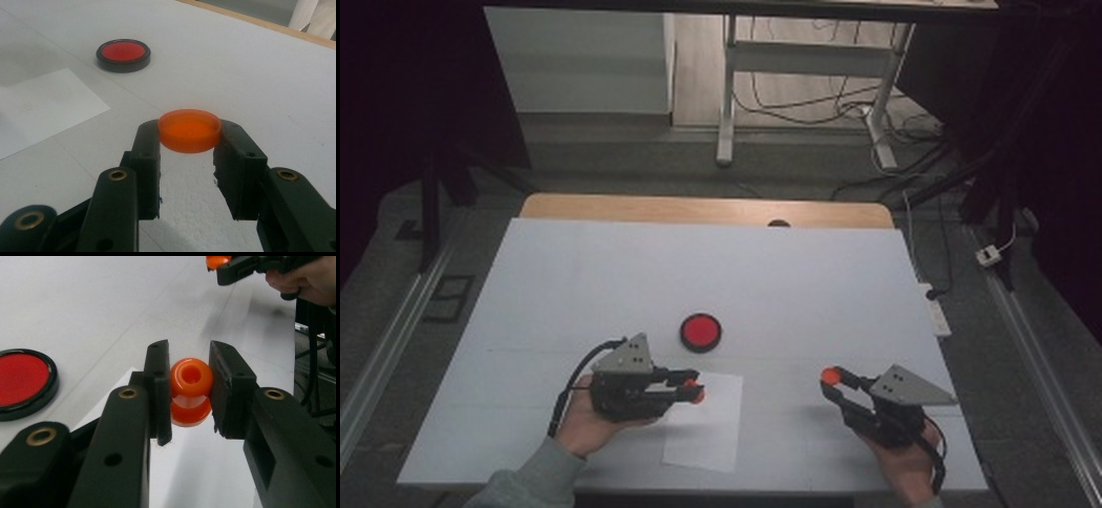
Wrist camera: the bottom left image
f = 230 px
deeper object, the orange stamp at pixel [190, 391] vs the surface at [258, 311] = the surface at [258, 311]
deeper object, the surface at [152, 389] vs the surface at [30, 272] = the surface at [30, 272]
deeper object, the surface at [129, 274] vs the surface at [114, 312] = the surface at [129, 274]
